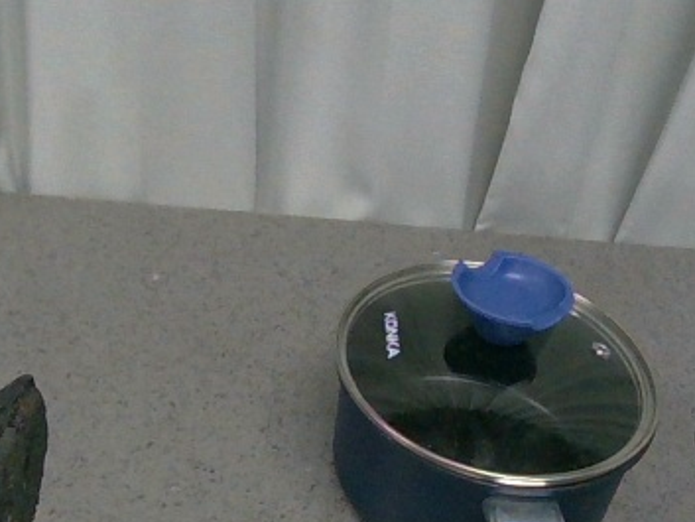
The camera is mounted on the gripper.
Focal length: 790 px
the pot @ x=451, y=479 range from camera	14.3 inches
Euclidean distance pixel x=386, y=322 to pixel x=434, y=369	1.6 inches
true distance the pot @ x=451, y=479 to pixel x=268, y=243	13.6 inches
